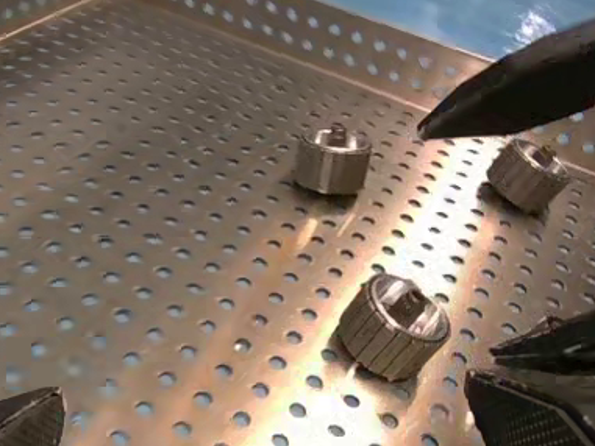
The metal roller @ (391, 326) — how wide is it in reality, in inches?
around 1.4 in

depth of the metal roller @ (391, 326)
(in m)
around 0.222 m

